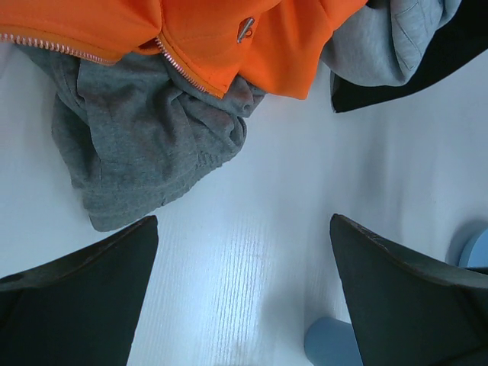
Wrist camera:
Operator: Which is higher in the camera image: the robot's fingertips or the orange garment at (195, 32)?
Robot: The orange garment at (195, 32).
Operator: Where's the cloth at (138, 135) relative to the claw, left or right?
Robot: Left.
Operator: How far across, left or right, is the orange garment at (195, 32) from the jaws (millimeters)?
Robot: Left: 37 mm.
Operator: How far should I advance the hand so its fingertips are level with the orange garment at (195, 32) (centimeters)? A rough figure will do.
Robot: 16 cm.
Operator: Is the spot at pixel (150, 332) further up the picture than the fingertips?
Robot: No.
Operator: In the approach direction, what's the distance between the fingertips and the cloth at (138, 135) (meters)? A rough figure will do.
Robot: 0.11 m.
